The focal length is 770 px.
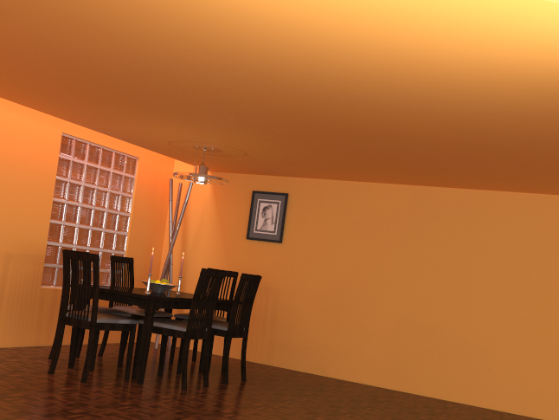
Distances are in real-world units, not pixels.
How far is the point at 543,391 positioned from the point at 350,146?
8.24 ft

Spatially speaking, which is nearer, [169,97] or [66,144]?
[169,97]

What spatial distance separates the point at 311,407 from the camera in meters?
4.94

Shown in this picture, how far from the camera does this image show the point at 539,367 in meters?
5.96

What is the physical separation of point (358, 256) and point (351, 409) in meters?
1.83

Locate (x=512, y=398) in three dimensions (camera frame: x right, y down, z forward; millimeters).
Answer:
(1800, 1462, 6006)

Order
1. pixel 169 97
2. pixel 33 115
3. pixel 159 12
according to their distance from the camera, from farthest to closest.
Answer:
pixel 33 115, pixel 169 97, pixel 159 12

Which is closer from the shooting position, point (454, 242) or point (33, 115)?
point (33, 115)

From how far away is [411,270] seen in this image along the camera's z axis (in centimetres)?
646

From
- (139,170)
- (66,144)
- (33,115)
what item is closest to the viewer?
(33,115)

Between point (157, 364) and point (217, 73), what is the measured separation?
3034 mm

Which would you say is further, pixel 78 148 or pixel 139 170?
pixel 139 170

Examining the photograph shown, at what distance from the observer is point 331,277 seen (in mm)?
6736

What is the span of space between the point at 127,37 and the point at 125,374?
2546 millimetres

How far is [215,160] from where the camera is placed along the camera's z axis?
6561 millimetres

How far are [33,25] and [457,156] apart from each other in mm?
2825

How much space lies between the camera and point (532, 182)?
5.62 metres

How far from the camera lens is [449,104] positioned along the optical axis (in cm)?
366

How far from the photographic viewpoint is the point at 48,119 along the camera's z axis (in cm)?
588

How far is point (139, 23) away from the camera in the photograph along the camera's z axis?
2979 millimetres

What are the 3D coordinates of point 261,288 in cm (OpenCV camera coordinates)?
(-16, 72, 700)

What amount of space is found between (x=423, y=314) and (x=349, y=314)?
0.64 metres

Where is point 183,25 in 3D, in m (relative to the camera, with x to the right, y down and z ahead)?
(-0.37, -0.70, 2.94)
